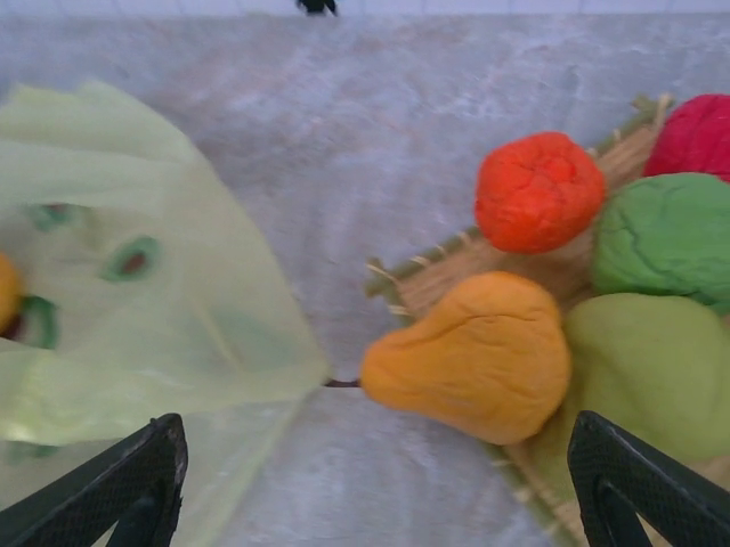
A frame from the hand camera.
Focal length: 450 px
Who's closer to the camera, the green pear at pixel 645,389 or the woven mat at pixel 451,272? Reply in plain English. Going with the green pear.
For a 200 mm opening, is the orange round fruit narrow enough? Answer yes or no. yes
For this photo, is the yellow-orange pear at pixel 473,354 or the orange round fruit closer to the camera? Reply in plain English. Pretty sure it's the yellow-orange pear.
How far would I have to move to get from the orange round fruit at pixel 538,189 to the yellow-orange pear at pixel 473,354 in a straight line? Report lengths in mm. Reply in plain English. I'd say 92 mm.
